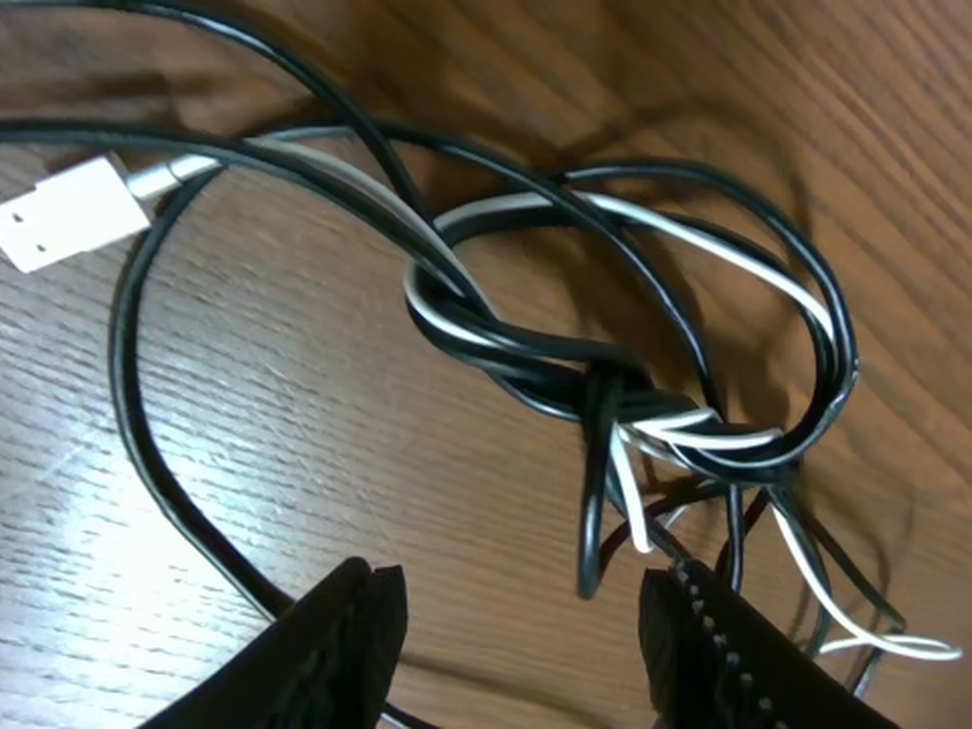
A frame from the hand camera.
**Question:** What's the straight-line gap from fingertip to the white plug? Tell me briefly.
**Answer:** Distance from the fingertips to the white plug: 11.9 centimeters.

